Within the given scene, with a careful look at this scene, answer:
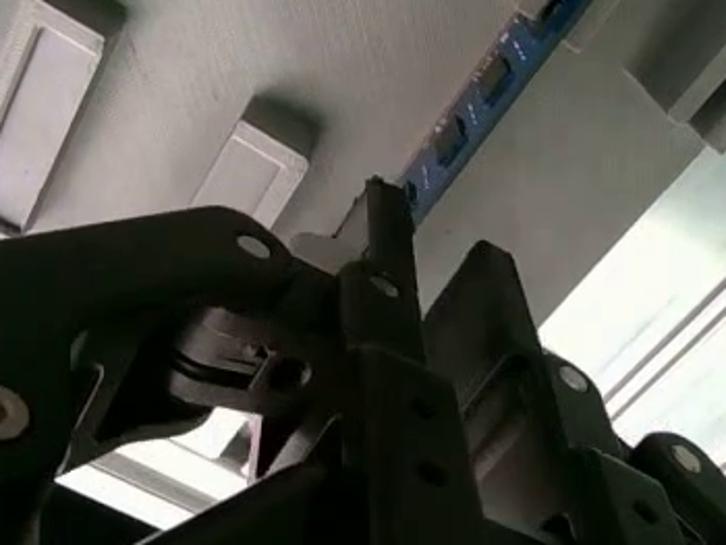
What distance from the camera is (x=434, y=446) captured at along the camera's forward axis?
8.9 centimetres

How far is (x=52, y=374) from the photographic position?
0.079 m

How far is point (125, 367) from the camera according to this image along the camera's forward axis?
9.7cm

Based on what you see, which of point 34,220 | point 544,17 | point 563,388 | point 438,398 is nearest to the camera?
point 438,398

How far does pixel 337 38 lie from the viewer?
174mm

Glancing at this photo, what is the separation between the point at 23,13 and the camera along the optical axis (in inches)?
6.37

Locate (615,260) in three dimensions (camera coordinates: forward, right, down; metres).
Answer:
(0.203, 0.062, -0.003)

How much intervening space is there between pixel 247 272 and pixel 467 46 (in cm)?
8.8

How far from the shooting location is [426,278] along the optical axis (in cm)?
20.2

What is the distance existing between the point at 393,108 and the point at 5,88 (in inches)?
3.16

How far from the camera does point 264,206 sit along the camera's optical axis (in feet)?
0.595

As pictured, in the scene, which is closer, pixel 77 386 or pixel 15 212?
pixel 77 386

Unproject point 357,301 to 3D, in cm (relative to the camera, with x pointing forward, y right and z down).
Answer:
(11.8, -0.1, 0.4)

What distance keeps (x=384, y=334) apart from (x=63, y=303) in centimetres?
4.3

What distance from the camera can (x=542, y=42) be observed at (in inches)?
5.84

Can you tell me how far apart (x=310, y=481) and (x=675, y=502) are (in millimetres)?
58

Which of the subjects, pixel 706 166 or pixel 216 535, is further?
pixel 706 166

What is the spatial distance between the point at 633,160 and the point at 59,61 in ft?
0.410

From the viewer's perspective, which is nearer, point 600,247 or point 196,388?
point 196,388

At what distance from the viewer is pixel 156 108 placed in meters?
0.182

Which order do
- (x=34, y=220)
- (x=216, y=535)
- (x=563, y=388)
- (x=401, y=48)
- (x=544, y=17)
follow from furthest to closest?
(x=34, y=220), (x=401, y=48), (x=544, y=17), (x=563, y=388), (x=216, y=535)

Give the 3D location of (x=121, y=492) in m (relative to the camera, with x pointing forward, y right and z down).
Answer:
(0.249, -0.074, 0.067)

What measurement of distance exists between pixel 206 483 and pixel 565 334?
117 mm
